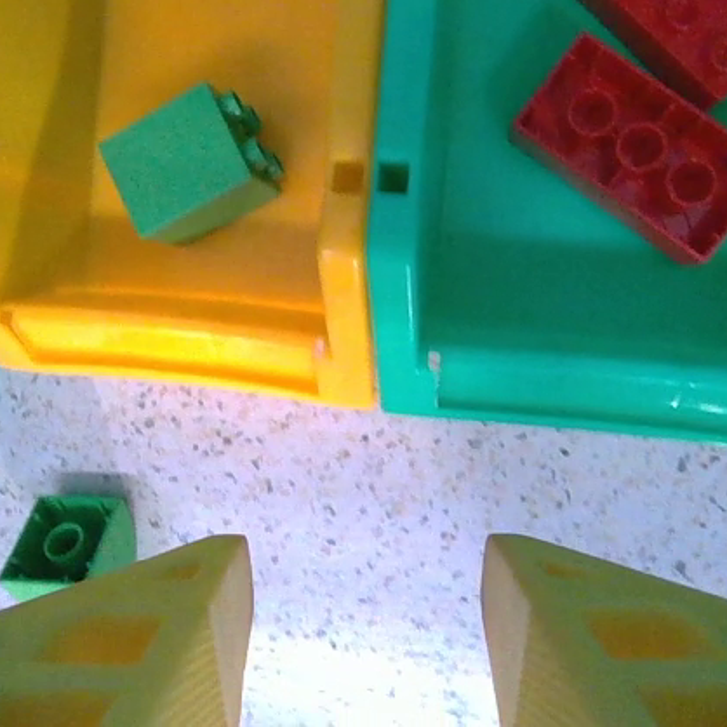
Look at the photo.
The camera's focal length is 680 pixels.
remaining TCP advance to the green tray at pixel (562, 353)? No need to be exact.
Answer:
8cm
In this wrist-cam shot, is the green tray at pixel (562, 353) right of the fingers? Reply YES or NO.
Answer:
YES
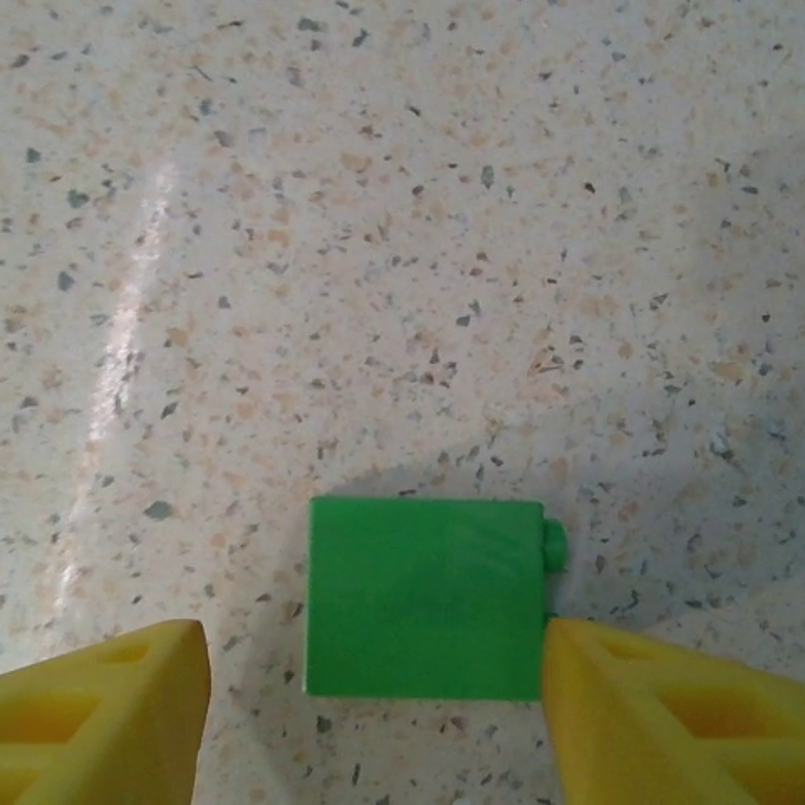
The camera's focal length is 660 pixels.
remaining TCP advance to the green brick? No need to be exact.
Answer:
1cm
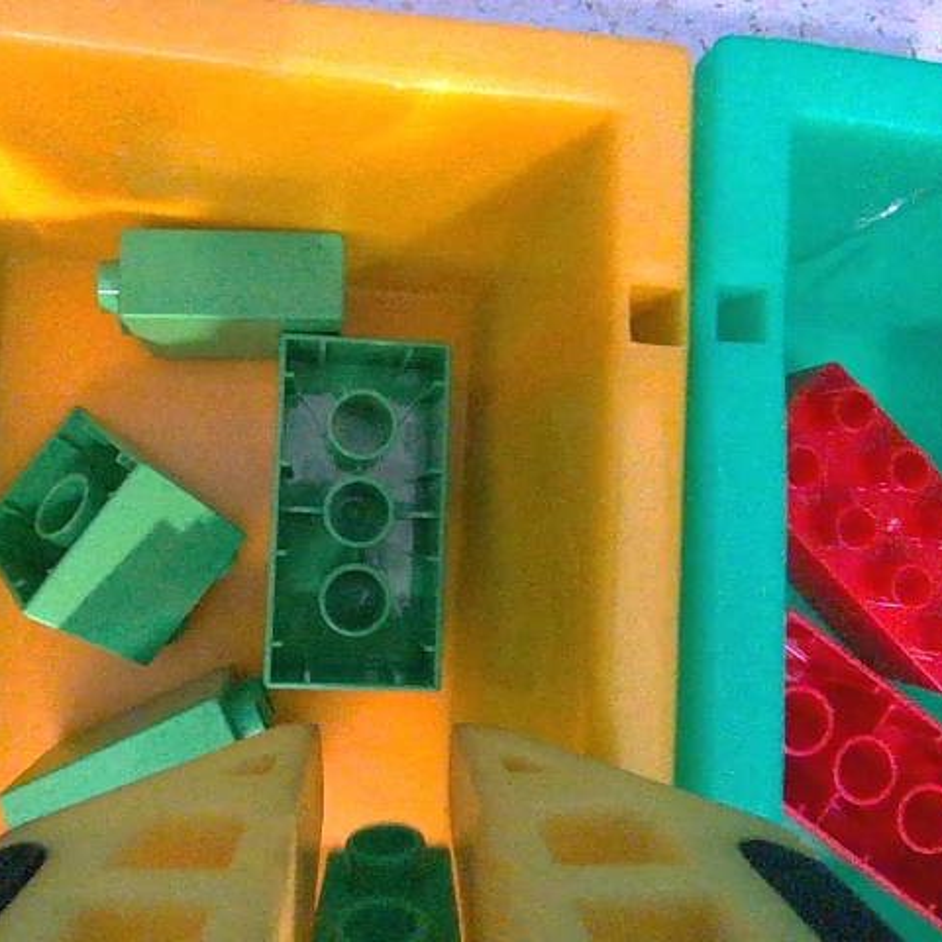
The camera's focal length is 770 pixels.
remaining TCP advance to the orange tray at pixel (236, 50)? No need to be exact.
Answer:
3cm
